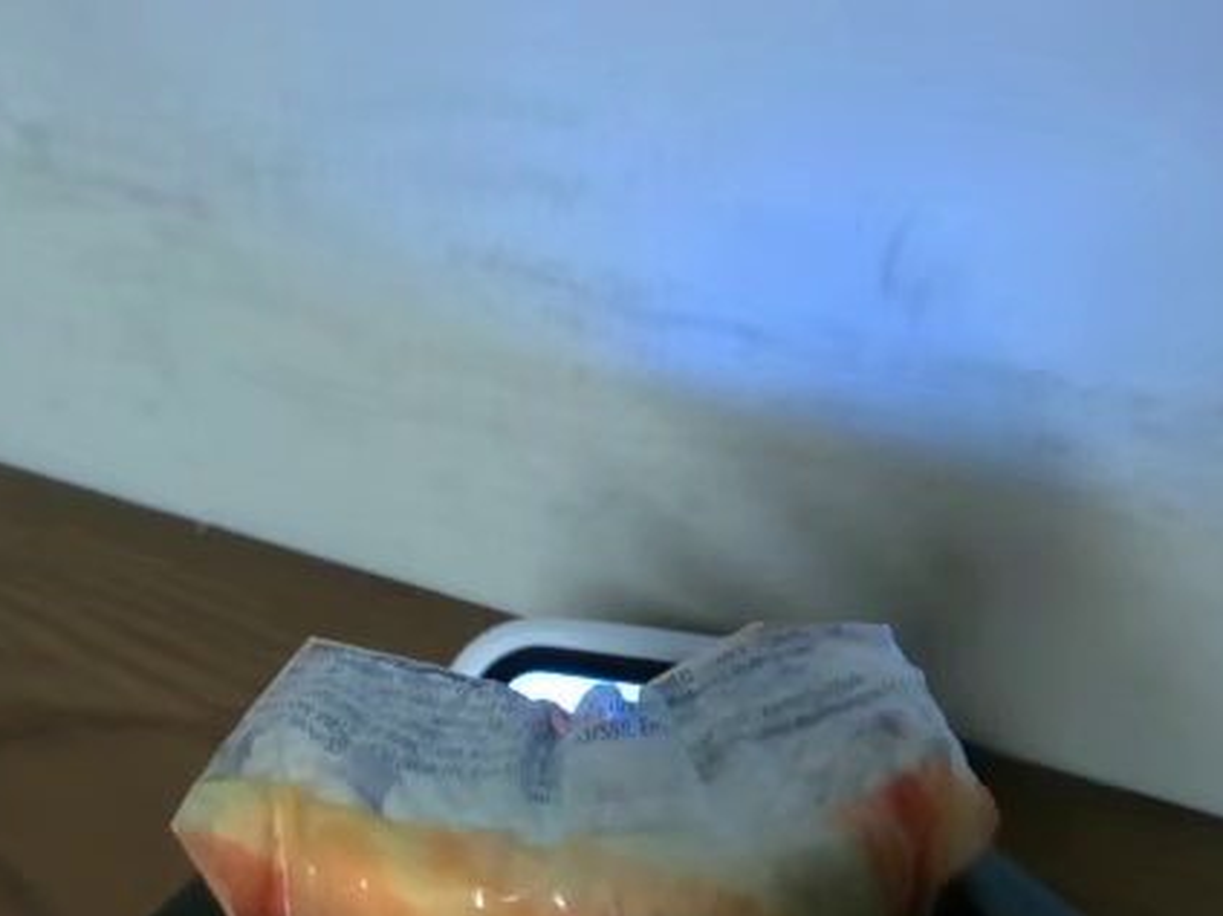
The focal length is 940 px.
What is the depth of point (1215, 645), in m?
0.22
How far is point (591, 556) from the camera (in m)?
0.28
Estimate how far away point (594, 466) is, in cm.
24.7
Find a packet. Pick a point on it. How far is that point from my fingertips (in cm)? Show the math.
Where the fingertips would meet: pixel (567, 860), depth ≈ 9.5 cm
Packet: pixel (504, 868), depth ≈ 6.3 cm
Forward = object depth − fingertip depth = 6.3 − 9.5 = -3.2 cm
Right of the fingertips ≈ -0.4 cm
Down from the fingertips ≈ -1.1 cm
Straight-line distance = √(forward² + right² + down²) = √((-3.2)² + (-0.4)² + (-1.1)²) = 3.4 cm
